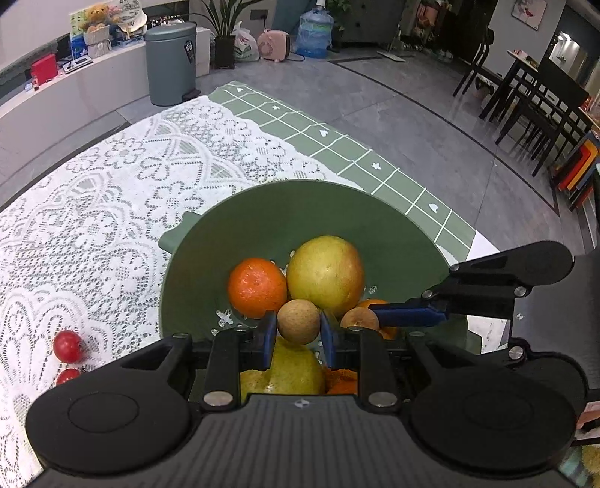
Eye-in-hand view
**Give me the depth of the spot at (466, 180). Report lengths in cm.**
119.1 cm.

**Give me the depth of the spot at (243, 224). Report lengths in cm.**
20.5 cm.

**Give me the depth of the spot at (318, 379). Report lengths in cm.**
15.8 cm.

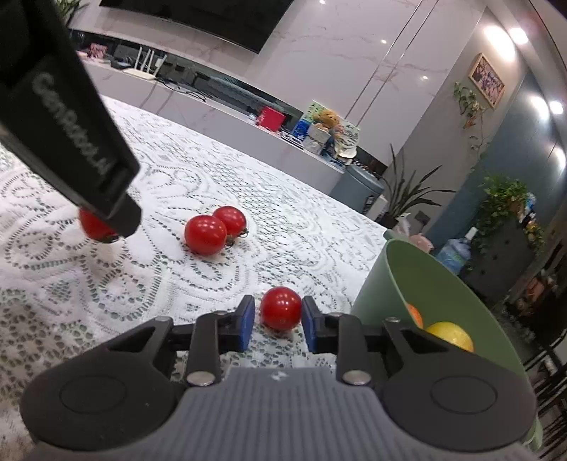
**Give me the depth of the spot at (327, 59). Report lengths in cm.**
140.7 cm.

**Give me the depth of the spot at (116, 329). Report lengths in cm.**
11.5 cm.

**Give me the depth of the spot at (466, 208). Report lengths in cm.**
206.7 cm.

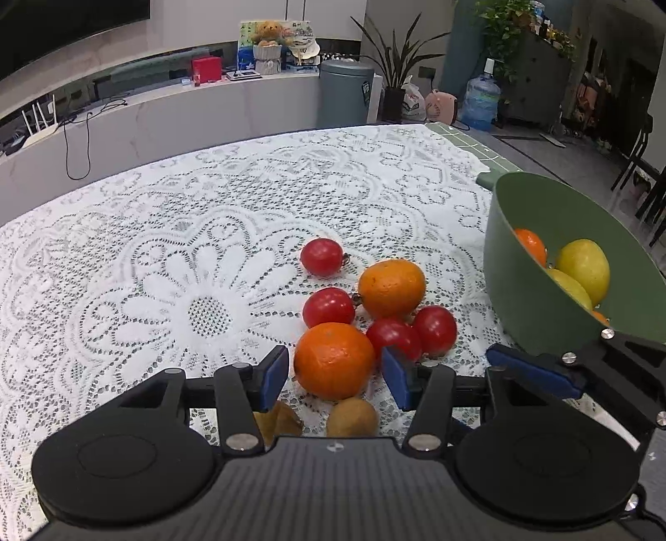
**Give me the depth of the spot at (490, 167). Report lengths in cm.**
43.9 cm.

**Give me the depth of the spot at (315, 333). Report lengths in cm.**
16.0 cm.

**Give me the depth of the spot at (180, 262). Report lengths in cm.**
23.2 cm.

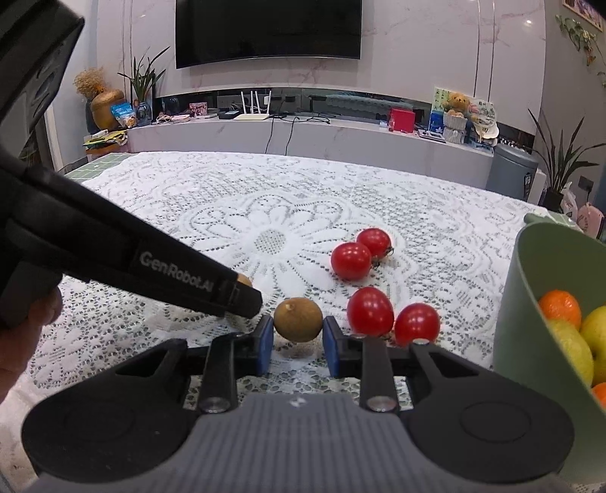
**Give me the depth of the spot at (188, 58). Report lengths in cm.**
148.8 cm.

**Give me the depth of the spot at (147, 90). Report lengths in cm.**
170.4 cm.

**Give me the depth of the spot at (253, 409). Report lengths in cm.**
5.2 cm.

